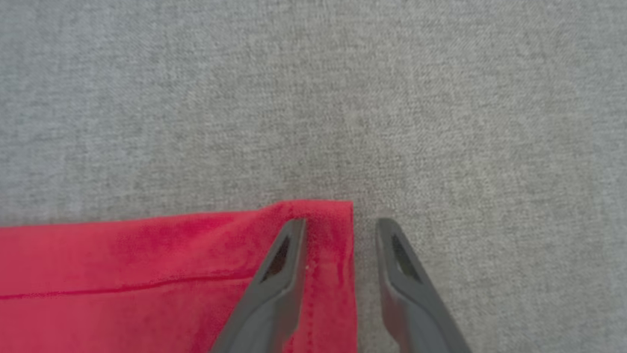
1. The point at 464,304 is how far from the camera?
97 mm
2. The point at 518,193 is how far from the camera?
103 mm
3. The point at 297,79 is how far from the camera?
114 mm
